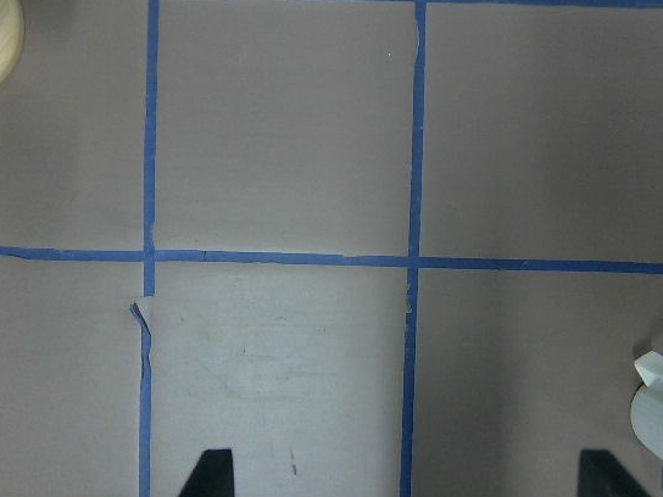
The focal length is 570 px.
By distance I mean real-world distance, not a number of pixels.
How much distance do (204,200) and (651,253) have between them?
16.00 inches

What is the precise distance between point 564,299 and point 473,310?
0.273 ft

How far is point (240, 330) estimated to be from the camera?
1.697 feet

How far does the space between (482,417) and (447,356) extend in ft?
0.21

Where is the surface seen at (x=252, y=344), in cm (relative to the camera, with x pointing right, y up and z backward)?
(-7.1, -8.7, -51.7)

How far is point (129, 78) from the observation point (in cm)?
51.9

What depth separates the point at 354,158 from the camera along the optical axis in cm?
51.0

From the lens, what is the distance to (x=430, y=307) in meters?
0.51

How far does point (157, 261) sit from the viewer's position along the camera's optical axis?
1.707 ft

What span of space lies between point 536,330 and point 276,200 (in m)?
0.26

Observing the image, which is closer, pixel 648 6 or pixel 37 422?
pixel 648 6

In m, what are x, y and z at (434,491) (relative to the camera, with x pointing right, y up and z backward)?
(0.094, -0.223, -0.510)

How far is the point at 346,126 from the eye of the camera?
20.06 inches

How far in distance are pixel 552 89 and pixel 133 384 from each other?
0.46 metres

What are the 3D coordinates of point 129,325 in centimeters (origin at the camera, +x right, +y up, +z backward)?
(-18.3, -7.1, -52.2)

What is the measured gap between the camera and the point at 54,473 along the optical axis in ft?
1.73

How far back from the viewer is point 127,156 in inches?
20.48

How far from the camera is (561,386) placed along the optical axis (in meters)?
0.50

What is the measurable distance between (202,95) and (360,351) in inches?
10.65
